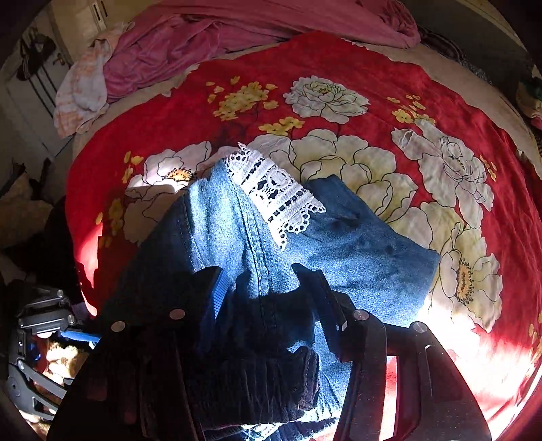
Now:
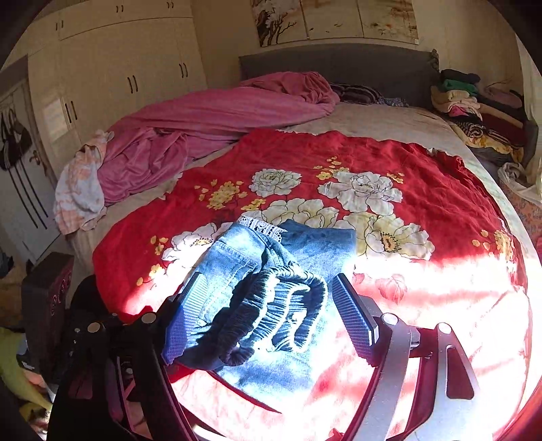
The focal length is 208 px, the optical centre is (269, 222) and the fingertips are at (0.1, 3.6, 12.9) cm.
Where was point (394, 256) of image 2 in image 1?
[462, 314]
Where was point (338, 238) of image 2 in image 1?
[413, 270]
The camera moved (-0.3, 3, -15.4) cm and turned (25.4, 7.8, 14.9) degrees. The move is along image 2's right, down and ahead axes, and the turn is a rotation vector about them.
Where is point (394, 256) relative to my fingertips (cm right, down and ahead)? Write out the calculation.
Match in image 1: (462, 314)
Lens distortion: large, but it has little effect on this depth
Corrected for the turn = (462, 314) rotated by (-25.4, -7.8, -14.9) degrees = (489, 368)
Parallax in y = 368 - 256 = 112 px
Pixels from centre = 368 - 222 = 146 px
Depth = (focal length * move down - pixels from centre * move ahead) / parallax = (208 * 3 - 146 * (-15.4)) / 112 = (624 - (-2248.4)) / 112 = 2872.4 / 112 = 25.6 cm
Right of the camera ~ 18.0 cm
Down from the camera ~ 4.9 cm
From the fingertips = (right, down, depth) - fingertips = (18.0, 4.9, 25.6) - (0.1, 3.6, 12.9) = (17.9, 1.3, 12.7) cm
Between the fingers? no
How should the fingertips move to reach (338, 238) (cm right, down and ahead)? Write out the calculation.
Match in image 1: (413, 270)
Lens distortion: large, but it has little effect on this depth
Corrected for the turn = (413, 270) rotated by (-25.4, -7.8, -14.9) degrees = (415, 332)
Parallax in y = 332 - 238 = 94 px
Pixels from centre = 332 - 222 = 110 px
Depth = (focal length * move down - pixels from centre * move ahead) / parallax = (208 * 3 - 110 * (-15.4)) / 94 = (624 - (-1694)) / 94 = 2318 / 94 = 24.7 cm
Right of the camera ~ 8.6 cm
Down from the camera ~ 2.0 cm
From the fingertips = (right, down, depth) - fingertips = (8.6, 2.0, 24.7) - (0.1, 3.6, 12.9) = (8.5, -1.6, 11.8) cm
Between the fingers? no
